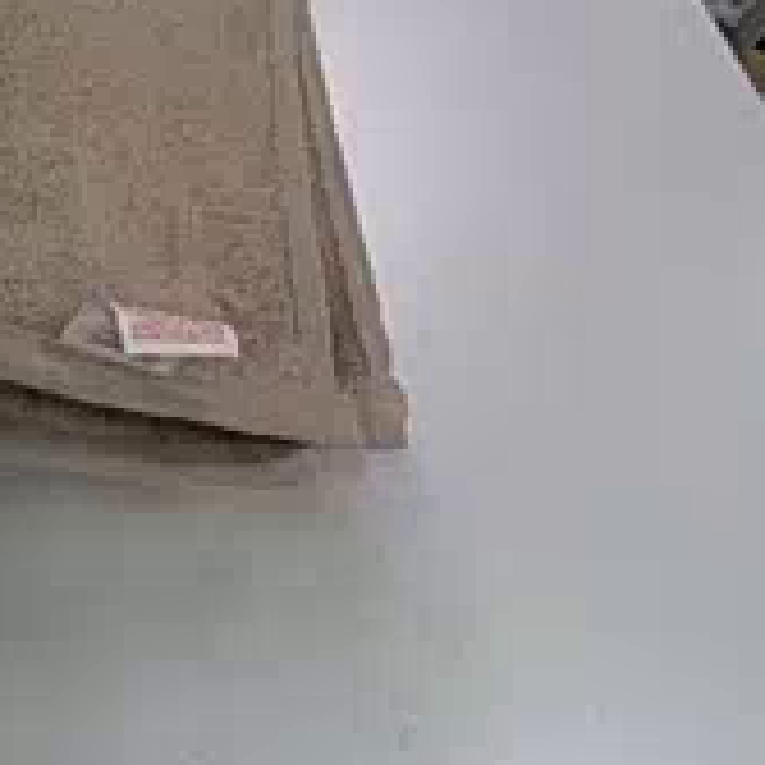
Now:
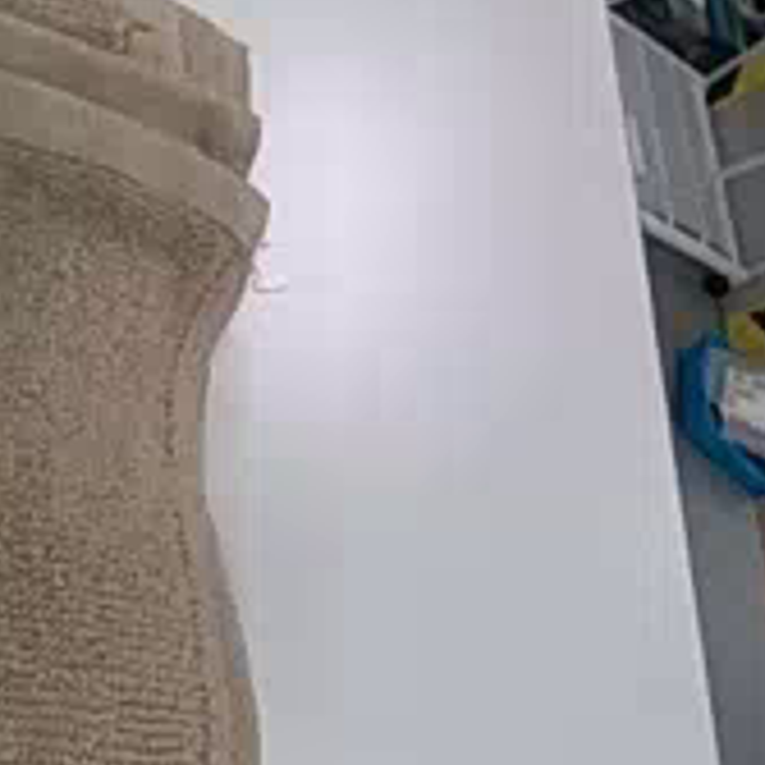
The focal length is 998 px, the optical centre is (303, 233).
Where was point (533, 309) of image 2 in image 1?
out of view
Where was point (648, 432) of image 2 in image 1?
out of view
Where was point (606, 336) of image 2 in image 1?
out of view
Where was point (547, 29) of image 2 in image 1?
out of view
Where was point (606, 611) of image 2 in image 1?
out of view
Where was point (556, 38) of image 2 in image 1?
out of view
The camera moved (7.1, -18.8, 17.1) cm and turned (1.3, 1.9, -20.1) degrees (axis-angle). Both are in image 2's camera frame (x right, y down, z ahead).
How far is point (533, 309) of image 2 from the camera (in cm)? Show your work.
In image 1: out of view, so can't triangulate
Depth by eye ≈ 35.1 cm
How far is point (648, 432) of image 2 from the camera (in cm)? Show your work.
In image 1: out of view, so can't triangulate
Depth by eye ≈ 36.4 cm
